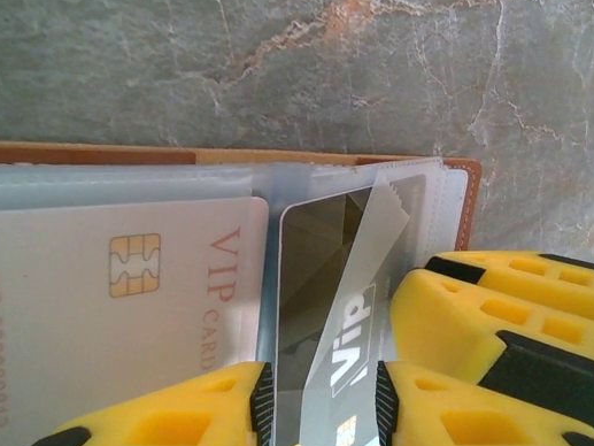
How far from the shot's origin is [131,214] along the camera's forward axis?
0.079m

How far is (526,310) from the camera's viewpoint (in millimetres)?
104

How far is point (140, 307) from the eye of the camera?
0.085 metres

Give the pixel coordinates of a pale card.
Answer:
(95,284)

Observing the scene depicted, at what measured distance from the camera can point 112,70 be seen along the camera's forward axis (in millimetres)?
80

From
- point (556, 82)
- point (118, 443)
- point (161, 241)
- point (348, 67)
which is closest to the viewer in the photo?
point (118, 443)

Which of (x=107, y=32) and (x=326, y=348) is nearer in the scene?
(x=107, y=32)

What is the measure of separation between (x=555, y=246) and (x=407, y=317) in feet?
0.424

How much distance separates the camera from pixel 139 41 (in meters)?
0.081

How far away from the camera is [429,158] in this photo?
132 mm

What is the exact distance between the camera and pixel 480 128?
14.6cm

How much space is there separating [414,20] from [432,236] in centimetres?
6.2

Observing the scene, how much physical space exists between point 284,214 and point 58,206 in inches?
1.65

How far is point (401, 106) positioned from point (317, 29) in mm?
34

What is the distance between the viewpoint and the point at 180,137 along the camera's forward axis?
0.090 m

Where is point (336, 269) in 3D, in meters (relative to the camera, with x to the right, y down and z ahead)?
(0.010, 0.011, 0.110)

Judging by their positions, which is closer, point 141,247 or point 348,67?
point 141,247

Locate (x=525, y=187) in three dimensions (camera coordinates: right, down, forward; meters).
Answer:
(0.091, -0.014, 0.174)

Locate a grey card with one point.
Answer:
(323, 318)
